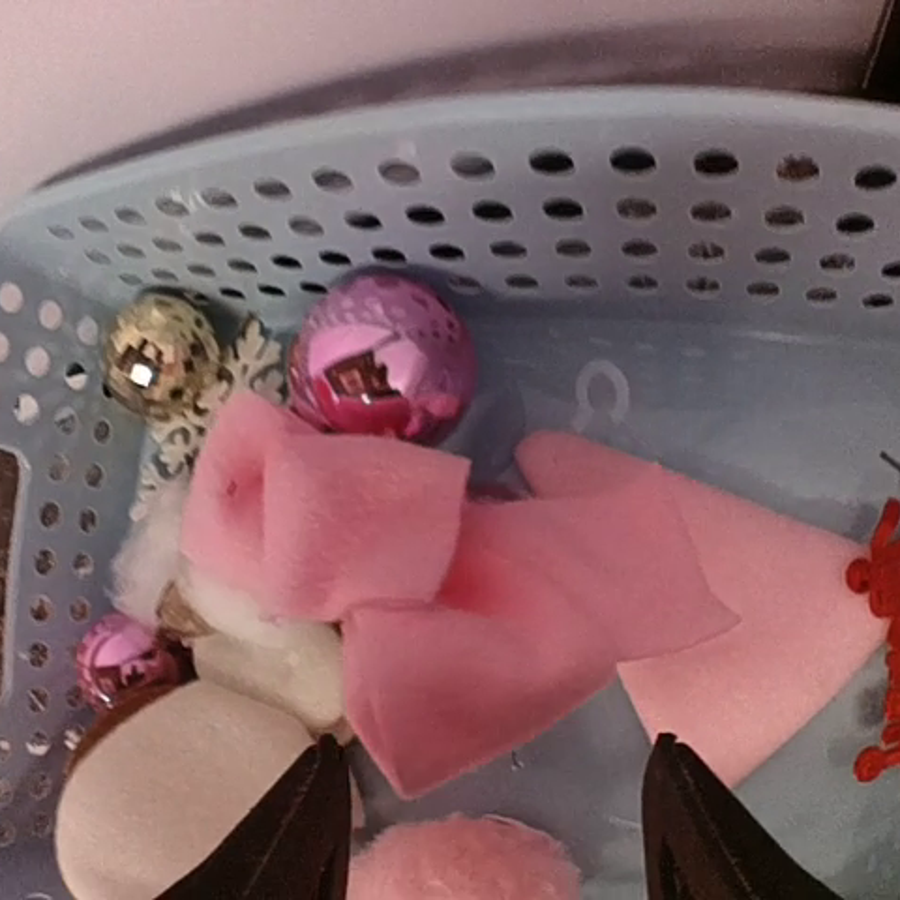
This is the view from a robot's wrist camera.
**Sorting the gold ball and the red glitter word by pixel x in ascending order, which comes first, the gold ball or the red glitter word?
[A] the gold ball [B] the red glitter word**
[A]

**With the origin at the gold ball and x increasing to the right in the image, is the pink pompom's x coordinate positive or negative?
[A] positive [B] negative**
[A]

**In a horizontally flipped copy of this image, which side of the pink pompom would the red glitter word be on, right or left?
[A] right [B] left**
[B]

